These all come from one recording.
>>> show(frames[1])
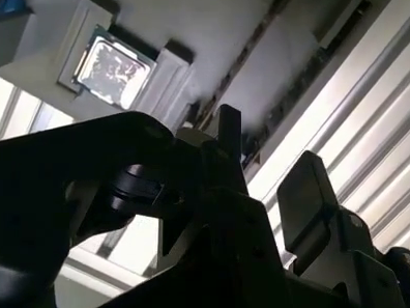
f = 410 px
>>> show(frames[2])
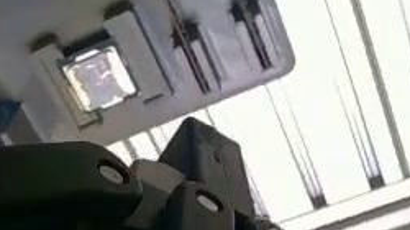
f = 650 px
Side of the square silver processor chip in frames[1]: left.
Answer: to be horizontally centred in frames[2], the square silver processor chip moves right.
